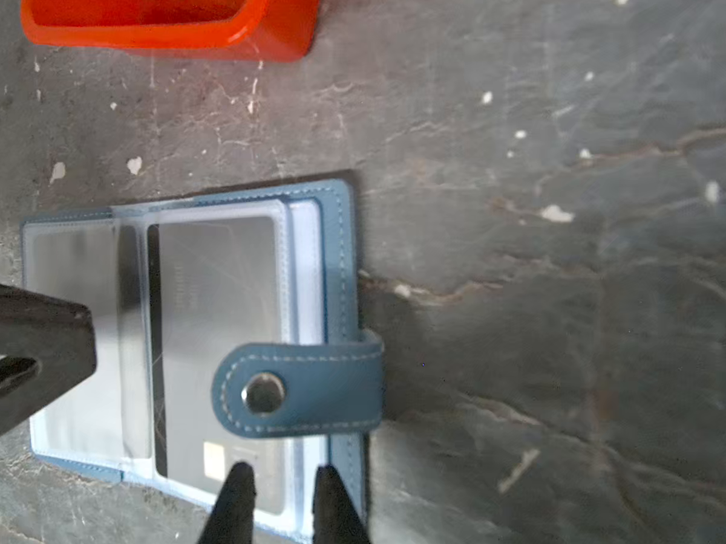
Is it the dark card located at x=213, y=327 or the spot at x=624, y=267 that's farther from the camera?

dark card located at x=213, y=327

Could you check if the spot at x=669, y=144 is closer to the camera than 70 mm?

No.

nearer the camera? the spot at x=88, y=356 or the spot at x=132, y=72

spot at x=88, y=356

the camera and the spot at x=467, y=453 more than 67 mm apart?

Yes.

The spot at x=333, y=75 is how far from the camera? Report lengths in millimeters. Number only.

120

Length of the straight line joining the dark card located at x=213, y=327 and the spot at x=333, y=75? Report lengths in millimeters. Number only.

84

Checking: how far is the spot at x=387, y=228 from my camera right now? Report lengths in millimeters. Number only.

119

